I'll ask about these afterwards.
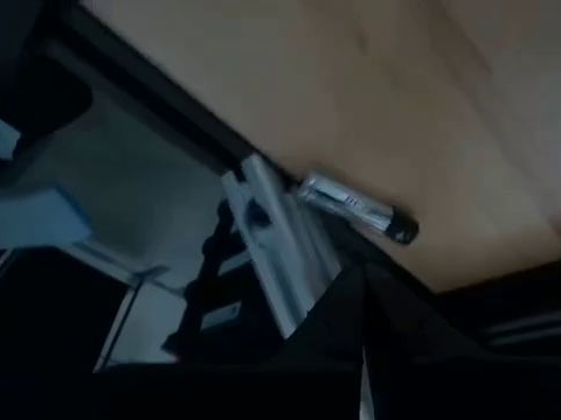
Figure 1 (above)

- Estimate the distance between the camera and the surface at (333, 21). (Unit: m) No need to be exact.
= 0.09
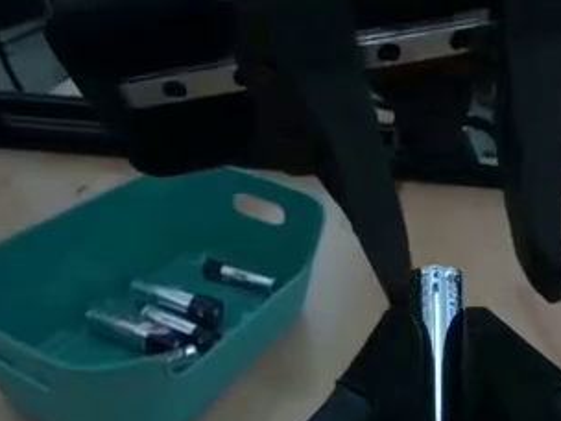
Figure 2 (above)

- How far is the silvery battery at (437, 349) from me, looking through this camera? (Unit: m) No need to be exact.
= 0.09
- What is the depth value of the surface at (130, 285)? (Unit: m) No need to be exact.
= 0.33
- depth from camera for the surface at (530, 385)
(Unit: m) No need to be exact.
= 0.07
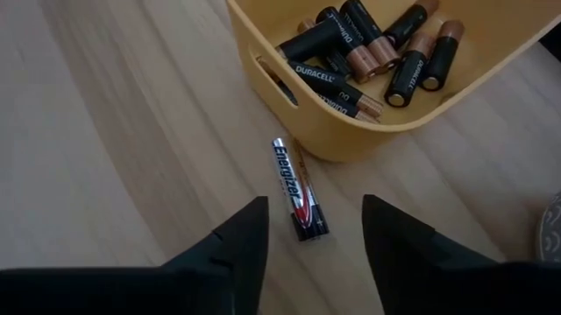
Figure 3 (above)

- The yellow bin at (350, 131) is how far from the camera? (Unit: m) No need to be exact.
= 0.10
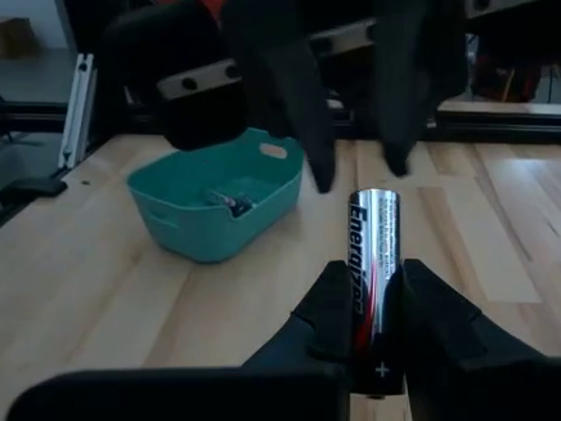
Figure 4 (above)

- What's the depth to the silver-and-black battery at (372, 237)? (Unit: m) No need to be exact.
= 0.10
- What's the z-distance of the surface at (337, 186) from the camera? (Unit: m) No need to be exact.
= 0.45
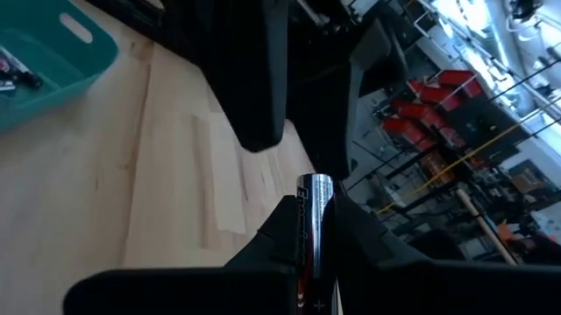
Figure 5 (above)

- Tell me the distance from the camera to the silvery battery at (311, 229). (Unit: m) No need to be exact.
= 0.09
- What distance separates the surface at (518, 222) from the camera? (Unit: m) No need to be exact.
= 2.50
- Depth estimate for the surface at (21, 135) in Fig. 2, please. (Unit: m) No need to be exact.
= 0.49
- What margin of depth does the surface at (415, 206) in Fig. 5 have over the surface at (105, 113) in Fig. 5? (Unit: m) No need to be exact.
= 2.80
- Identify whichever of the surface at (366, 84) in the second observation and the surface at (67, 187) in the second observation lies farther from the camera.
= surface at (67, 187) in the second observation
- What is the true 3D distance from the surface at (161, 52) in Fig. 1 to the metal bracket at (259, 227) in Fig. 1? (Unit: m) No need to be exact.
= 0.06
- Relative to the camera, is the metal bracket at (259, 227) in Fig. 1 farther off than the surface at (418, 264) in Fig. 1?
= no
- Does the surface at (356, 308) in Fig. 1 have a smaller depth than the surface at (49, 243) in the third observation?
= yes
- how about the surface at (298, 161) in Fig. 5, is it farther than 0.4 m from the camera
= yes
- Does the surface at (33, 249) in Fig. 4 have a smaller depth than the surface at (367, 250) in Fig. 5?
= no
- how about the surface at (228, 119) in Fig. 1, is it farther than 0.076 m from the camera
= yes
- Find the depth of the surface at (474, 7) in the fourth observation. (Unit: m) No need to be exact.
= 0.15
